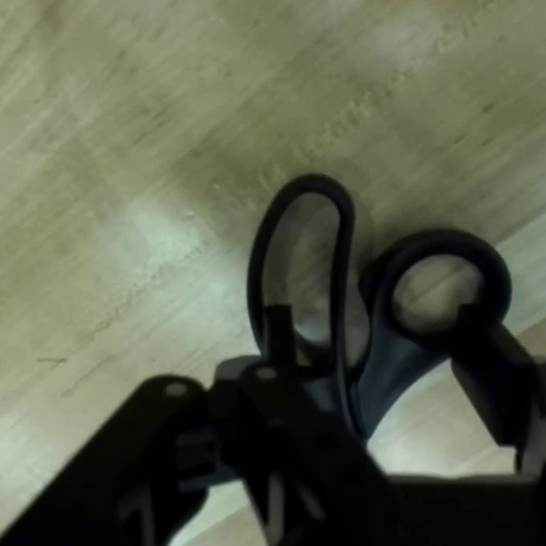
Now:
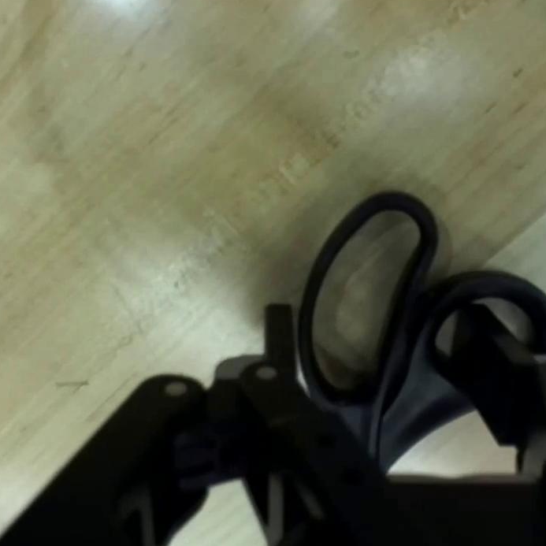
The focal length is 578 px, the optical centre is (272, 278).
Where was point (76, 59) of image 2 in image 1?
[70, 56]
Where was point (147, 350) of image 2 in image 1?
[124, 334]
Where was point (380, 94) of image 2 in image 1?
[358, 117]
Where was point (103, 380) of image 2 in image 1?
[81, 359]
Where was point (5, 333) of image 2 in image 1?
out of view
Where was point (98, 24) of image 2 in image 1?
[93, 24]
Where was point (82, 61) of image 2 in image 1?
[76, 59]
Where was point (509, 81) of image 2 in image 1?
[479, 115]
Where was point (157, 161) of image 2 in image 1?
[143, 160]
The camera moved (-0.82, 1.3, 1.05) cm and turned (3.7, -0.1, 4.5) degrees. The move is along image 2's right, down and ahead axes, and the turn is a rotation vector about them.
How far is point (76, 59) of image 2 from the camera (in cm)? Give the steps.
In image 1: (70, 56)
Lens distortion: small
Corrected for the turn = (70, 56) rotated by (-3.7, 0.1, -4.5) degrees = (60, 114)
Shift in y = 114 - 59 = 55 px
Pixels from centre = 114 - 278 = -164 px
Depth = (focal length × move down - pixels from centre × move ahead) / shift = (578 × 1.3 - (-164) × 1.05) / 55 = (751.4 - (-172.2)) / 55 = 923.6 / 55 = 16.8 cm
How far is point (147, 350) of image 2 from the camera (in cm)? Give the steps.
In image 1: (124, 334)
Lens distortion: small
Corrected for the turn = (124, 334) rotated by (-3.7, 0.1, -4.5) degrees = (130, 383)
Shift in y = 383 - 350 = 33 px
Pixels from centre = 383 - 278 = 105 px
Depth = (focal length × move down - pixels from centre × move ahead) / shift = (578 × 1.3 - 105 × 1.05) / 33 = (751.4 - 110.25) / 33 = 641.15 / 33 = 19.4 cm
